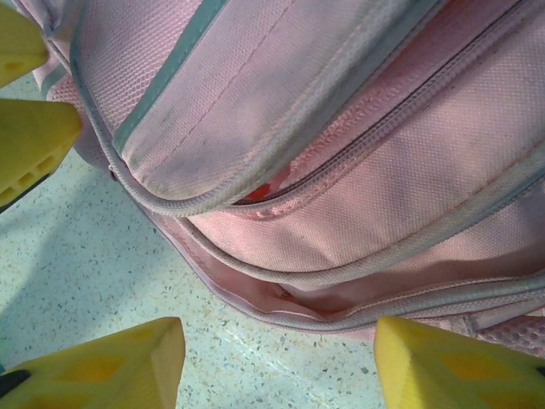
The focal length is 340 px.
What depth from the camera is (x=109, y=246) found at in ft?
0.919

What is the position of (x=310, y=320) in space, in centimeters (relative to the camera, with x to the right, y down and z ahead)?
(1.6, 5.0, 14.6)

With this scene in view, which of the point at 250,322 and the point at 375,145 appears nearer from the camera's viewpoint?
the point at 375,145

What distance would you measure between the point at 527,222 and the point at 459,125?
3.9 cm

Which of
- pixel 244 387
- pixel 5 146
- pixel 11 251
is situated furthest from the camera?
pixel 11 251

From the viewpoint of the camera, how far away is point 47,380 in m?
0.061

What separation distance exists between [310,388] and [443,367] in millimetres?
155

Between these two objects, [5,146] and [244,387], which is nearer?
[5,146]

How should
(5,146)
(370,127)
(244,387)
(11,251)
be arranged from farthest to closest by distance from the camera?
(11,251)
(244,387)
(5,146)
(370,127)

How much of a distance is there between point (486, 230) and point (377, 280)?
0.042 m

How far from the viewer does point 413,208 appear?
10.7 centimetres

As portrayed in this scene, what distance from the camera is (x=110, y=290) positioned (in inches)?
10.76

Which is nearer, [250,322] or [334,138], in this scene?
[334,138]

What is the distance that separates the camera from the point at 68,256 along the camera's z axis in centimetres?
29.9

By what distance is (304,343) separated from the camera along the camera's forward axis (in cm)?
20.3

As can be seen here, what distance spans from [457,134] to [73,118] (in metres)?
0.173

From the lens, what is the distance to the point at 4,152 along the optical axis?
156mm

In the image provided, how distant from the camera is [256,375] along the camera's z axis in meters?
0.212

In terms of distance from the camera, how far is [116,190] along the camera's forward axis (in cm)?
28.5

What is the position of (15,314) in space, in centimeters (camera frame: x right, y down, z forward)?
(-24.6, 10.5, 31.9)

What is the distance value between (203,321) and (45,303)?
0.569 feet

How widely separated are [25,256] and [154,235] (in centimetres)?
16.3

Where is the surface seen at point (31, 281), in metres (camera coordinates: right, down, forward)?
(-0.228, 0.073, 0.316)
